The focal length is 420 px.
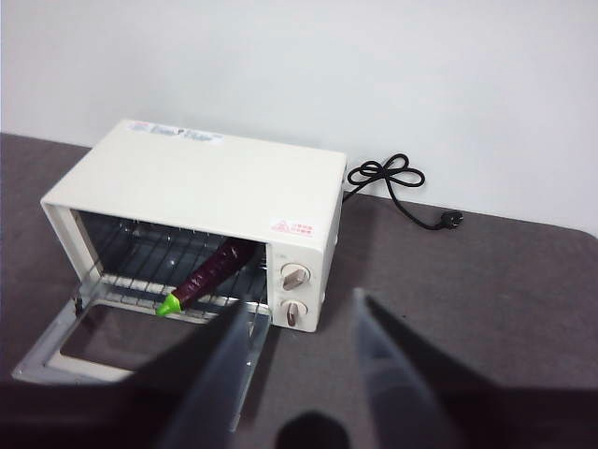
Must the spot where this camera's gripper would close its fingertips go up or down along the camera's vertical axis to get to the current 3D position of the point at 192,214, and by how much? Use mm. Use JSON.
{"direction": "up", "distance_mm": 40}

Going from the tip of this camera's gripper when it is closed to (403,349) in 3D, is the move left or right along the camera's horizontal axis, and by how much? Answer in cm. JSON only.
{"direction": "right", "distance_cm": 2.1}

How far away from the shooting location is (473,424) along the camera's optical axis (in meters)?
0.062

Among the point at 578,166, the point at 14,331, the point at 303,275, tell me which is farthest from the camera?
the point at 578,166

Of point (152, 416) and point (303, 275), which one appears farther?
point (303, 275)

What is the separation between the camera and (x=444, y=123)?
29.28 inches

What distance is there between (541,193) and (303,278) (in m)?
0.552

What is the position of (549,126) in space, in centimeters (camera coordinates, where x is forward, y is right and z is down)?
(70.9, 40.8, -16.2)

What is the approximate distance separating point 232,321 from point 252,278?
559mm

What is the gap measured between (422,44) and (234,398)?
0.673 meters

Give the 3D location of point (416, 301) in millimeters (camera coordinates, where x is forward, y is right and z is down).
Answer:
(690, 180, 129)

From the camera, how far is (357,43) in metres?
0.683

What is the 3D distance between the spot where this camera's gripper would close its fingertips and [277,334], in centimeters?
52.6

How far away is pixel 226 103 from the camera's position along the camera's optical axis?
80.7 cm

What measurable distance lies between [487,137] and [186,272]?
0.562 meters

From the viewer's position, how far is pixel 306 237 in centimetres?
49.3

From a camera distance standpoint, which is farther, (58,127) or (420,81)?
(58,127)

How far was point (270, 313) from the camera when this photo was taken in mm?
593

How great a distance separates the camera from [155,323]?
2.064ft

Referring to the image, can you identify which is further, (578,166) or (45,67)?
(45,67)

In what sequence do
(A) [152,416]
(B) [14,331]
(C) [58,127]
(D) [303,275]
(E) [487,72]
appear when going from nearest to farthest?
(A) [152,416], (D) [303,275], (B) [14,331], (E) [487,72], (C) [58,127]

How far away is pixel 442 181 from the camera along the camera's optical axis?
0.828m

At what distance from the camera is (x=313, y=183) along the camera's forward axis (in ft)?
1.862

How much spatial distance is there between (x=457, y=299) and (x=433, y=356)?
2.143 ft

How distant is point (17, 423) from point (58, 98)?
1.000m

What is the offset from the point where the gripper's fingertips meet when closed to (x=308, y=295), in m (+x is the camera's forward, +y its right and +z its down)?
(0.423, 0.002, 0.064)

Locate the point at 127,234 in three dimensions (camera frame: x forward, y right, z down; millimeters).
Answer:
(701, -297, 19)
